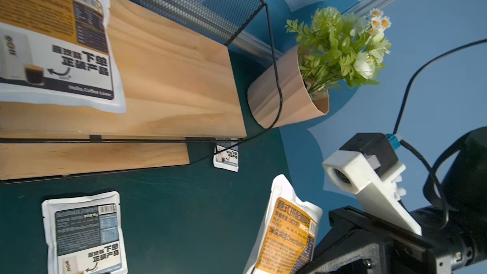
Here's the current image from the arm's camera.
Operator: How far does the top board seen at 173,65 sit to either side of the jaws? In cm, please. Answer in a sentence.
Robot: Measured sideways from the fingers, the position of the top board seen at 173,65 is 4.7 centimetres left.
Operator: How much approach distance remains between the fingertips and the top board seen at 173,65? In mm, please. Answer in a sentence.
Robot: The approach-axis offset between the TCP and the top board seen at 173,65 is 208 millimetres.
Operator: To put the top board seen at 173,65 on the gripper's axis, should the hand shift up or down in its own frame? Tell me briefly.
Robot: Go up.
